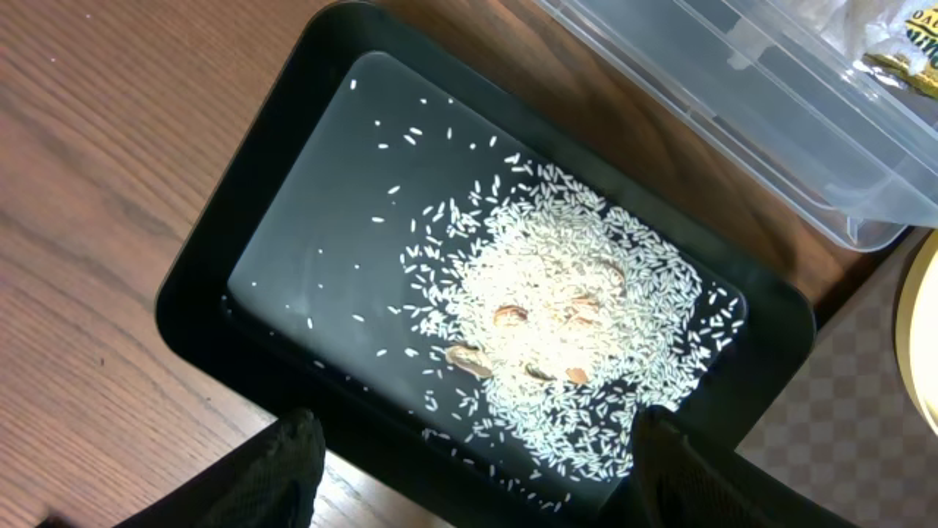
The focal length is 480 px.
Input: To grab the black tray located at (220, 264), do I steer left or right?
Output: The answer is left.
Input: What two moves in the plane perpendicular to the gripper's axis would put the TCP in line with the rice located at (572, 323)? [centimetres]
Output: In the gripper frame, pointing the fingers straight at the rice located at (572, 323) calls for a shift of 5.4 centimetres to the right and 6.9 centimetres down.
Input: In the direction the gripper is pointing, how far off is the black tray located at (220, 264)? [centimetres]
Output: Roughly 15.1 centimetres.
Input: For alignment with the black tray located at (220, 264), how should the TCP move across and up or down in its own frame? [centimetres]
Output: The gripper should go 13.2 centimetres to the left and 3.7 centimetres down.
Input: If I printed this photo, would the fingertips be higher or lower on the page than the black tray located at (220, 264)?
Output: In the photo, the fingertips appear lower than the black tray located at (220, 264).
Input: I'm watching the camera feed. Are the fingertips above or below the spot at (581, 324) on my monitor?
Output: The fingertips appear below the spot at (581, 324) in the image.
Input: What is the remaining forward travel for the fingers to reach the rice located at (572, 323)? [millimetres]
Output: Roughly 146 millimetres ahead of the tips.
